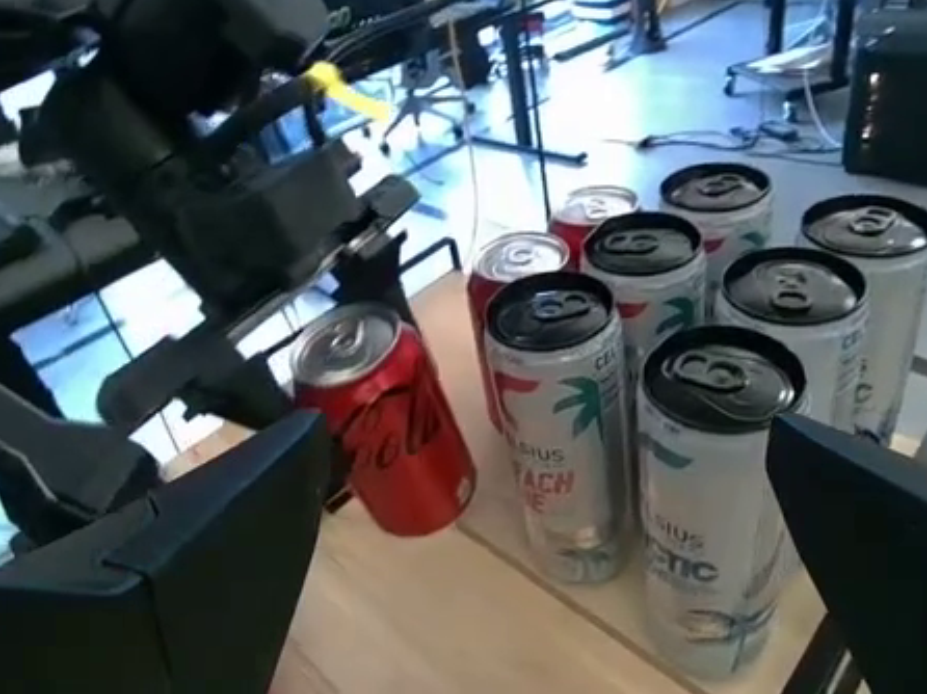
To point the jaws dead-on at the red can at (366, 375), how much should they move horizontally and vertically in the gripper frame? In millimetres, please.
left: 72 millimetres and down: 74 millimetres
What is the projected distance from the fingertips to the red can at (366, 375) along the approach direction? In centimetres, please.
18.2 centimetres
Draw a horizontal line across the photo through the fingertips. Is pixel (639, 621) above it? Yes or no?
no
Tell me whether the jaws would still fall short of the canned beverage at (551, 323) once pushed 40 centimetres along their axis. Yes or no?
no
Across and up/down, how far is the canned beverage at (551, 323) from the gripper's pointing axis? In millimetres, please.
right: 9 millimetres and down: 41 millimetres
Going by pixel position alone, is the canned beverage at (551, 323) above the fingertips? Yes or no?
yes
